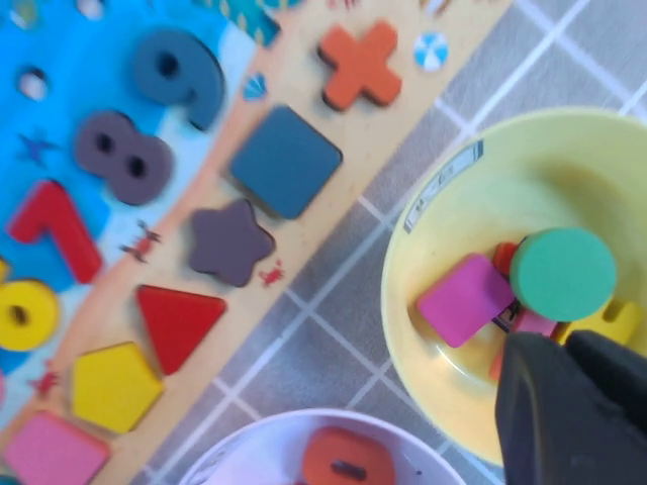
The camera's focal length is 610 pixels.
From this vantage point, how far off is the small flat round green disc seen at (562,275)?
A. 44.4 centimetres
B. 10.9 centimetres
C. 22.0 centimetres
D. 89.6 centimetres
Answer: C
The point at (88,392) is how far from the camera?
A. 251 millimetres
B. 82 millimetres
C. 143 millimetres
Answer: A
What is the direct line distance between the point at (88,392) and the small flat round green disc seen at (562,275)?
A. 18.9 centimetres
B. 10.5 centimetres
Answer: A
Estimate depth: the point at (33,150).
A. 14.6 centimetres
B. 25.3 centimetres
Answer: B
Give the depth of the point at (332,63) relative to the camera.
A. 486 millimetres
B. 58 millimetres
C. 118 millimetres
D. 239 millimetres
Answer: D
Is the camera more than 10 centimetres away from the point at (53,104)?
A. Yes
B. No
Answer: A
